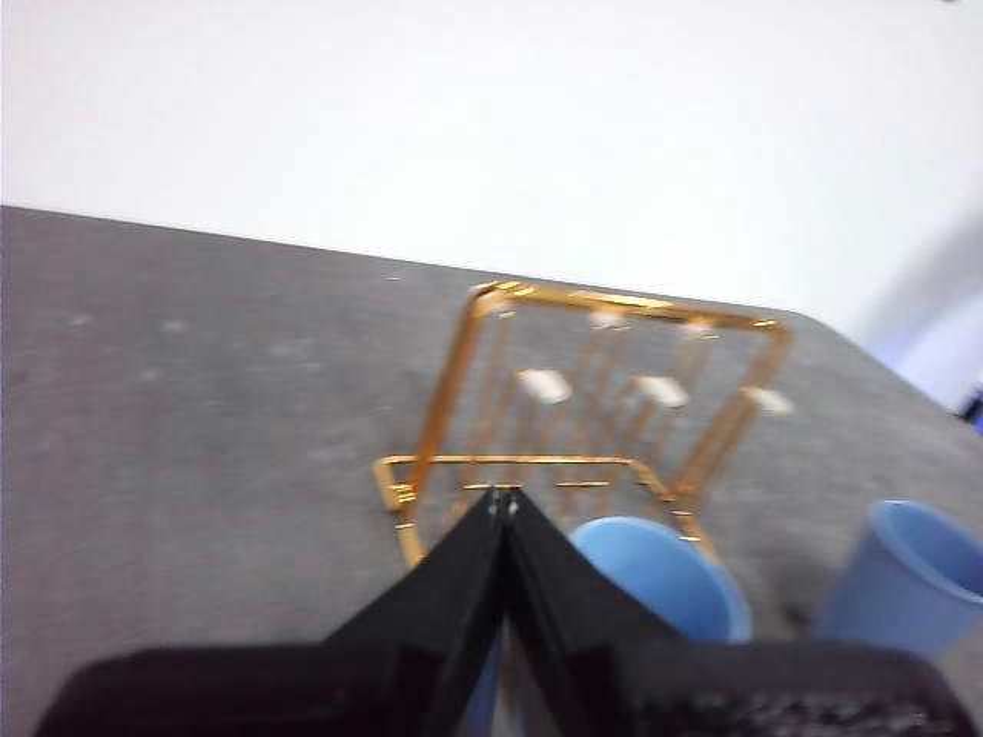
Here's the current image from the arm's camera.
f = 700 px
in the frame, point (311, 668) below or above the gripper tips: below
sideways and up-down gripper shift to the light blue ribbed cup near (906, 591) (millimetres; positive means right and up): [229, -186]
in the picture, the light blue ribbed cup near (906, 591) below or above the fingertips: below
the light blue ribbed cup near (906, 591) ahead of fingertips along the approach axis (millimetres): 214
